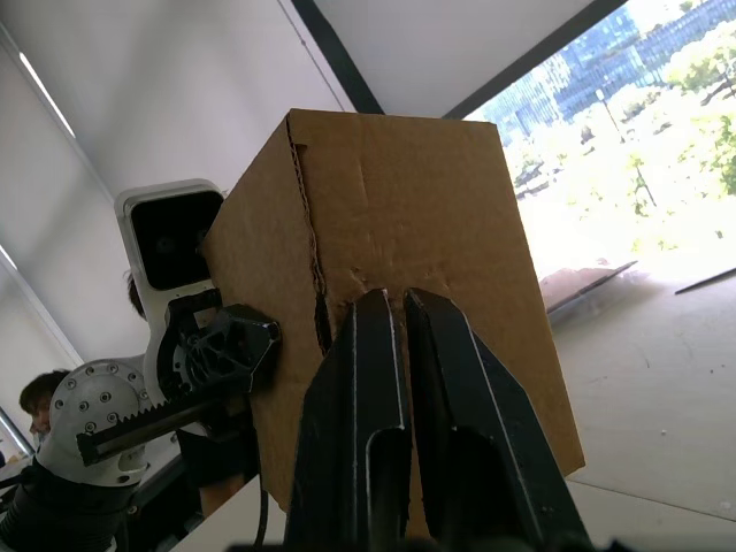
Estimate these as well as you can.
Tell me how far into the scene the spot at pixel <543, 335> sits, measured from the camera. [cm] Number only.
12.8

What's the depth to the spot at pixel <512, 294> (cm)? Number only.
12.6

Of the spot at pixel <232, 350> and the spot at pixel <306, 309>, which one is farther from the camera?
spot at pixel <232, 350>

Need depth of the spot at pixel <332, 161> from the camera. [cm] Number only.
10.6

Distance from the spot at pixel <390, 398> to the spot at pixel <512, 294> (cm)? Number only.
7.3

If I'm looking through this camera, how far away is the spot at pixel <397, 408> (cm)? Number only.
6.3

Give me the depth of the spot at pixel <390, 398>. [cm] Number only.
6.4

